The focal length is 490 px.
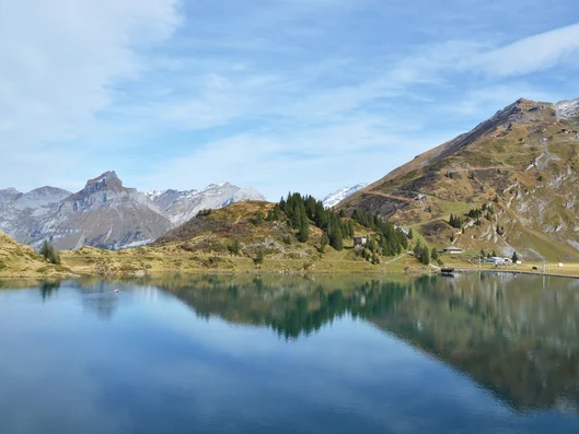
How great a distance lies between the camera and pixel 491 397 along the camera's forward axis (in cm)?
5245

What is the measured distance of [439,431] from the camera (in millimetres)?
43035

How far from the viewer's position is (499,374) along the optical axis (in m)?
60.9

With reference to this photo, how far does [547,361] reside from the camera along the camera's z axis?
6684cm

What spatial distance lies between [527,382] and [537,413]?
10.2 m

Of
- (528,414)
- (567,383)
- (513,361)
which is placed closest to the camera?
(528,414)

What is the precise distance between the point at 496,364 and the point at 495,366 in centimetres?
135

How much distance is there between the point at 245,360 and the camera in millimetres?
68168

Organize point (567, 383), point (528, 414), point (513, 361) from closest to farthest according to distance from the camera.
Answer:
point (528, 414), point (567, 383), point (513, 361)

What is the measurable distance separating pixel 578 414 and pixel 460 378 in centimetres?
1390

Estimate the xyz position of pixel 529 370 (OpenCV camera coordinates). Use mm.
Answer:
(30592, 19597, 62492)

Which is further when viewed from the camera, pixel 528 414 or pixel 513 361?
pixel 513 361

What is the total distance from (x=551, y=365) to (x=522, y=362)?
134 inches

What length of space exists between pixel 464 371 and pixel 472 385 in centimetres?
600

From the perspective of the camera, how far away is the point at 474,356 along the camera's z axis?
69.9 metres

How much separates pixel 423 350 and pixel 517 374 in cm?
1588

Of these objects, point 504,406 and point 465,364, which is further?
point 465,364

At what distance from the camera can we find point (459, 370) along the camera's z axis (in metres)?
63.2

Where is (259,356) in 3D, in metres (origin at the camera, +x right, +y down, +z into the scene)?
(-4.24, 20.12, 70.11)

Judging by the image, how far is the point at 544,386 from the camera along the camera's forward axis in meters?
55.7

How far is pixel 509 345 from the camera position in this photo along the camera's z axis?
252ft

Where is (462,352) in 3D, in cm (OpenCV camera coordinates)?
(2568, 2020, 7270)

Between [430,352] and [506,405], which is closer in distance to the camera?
[506,405]
